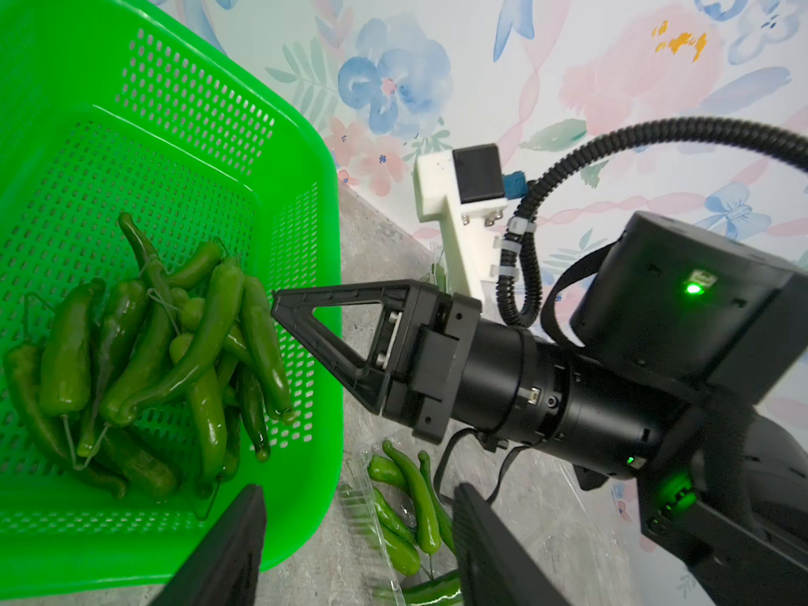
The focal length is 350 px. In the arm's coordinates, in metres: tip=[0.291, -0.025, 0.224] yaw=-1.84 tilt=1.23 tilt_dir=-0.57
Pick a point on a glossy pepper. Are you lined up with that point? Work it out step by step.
Glossy pepper: at (21, 363)
Spot straight below the gripper: (190, 536)
Gap right in the image ≈ -0.100 m
Gap up in the image ≈ 0.074 m
Image right, in the arm's axes = (cos(yaw), sin(yaw)) = (cos(-1.84), sin(-1.84)) = (-0.266, -0.964)
Image up, in the arm's axes = (-sin(yaw), cos(yaw)) = (0.964, -0.266)
Move = gap right × image right + gap up × image up = -0.100 × (-0.266, -0.964) + 0.074 × (0.964, -0.266) = (0.098, 0.077) m
New position = tip + move = (0.291, -0.025) + (0.098, 0.077) = (0.389, 0.052) m
Length of the move = √(0.098² + 0.077²) = 0.125 m
Lined up (within 0.02 m)? 0.125 ≥ 0.02, so no
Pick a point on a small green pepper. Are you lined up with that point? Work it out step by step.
Small green pepper: at (383, 470)
Spot straight below the gripper: (190, 536)
Gap right in the image ≈ 0.188 m
Gap up in the image ≈ 0.064 m
Image right, in the arm's axes = (cos(yaw), sin(yaw)) = (cos(-1.84), sin(-1.84)) = (-0.266, -0.964)
Image up, in the arm's axes = (-sin(yaw), cos(yaw)) = (0.964, -0.266)
Move = gap right × image right + gap up × image up = 0.188 × (-0.266, -0.964) + 0.064 × (0.964, -0.266) = (0.012, -0.198) m
New position = tip + move = (0.291, -0.025) + (0.012, -0.198) = (0.303, -0.223) m
Length of the move = √(0.012² + (-0.198)²) = 0.198 m
Lined up (within 0.02 m)? 0.198 ≥ 0.02, so no
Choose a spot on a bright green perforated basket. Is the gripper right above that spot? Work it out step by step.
Bright green perforated basket: at (53, 110)
Spot straight below the gripper: (190, 536)
Gap right in the image ≈ -0.169 m
Gap up in the image ≈ 0.269 m
Image right, in the arm's axes = (cos(yaw), sin(yaw)) = (cos(-1.84), sin(-1.84)) = (-0.266, -0.964)
Image up, in the arm's axes = (-sin(yaw), cos(yaw)) = (0.964, -0.266)
Move = gap right × image right + gap up × image up = -0.169 × (-0.266, -0.964) + 0.269 × (0.964, -0.266) = (0.304, 0.091) m
New position = tip + move = (0.291, -0.025) + (0.304, 0.091) = (0.595, 0.066) m
Length of the move = √(0.304² + 0.091²) = 0.317 m
Lined up (within 0.02 m)? 0.317 ≥ 0.02, so no
